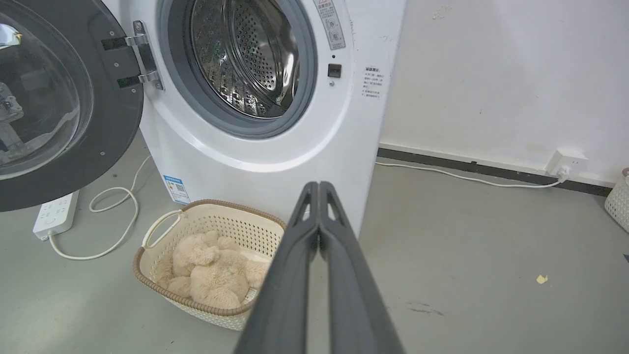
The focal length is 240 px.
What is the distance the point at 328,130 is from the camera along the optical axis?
1.559 ft

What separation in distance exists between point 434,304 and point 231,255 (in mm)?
493

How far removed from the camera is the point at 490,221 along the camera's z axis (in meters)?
0.773

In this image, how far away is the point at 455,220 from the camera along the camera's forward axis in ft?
2.560

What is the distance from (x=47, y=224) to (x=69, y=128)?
49.4 cm

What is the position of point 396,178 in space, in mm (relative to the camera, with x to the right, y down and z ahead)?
(328, 16, 960)

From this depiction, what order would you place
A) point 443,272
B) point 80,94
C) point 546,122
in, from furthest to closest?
point 546,122 > point 443,272 > point 80,94

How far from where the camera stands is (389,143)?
101.6cm

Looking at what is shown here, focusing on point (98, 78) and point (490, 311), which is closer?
point (98, 78)

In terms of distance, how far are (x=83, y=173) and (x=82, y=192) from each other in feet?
1.668

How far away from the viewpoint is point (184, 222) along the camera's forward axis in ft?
1.953

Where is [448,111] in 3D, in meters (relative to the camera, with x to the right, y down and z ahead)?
(0.491, -0.228, 0.871)

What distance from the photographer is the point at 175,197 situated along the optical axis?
760 millimetres

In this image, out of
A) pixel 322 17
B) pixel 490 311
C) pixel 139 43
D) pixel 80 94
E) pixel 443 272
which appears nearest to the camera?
pixel 322 17

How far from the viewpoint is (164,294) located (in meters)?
0.417

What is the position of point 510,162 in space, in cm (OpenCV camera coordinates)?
(75.5, -4.6, 90.7)

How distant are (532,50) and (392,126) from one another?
18.56 inches

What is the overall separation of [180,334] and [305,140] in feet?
1.621

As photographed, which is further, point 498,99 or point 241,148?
point 498,99

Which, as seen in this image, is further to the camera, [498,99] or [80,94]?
[498,99]

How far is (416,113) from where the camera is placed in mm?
912

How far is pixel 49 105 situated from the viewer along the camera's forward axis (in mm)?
407

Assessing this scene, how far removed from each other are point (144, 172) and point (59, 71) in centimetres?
64.8
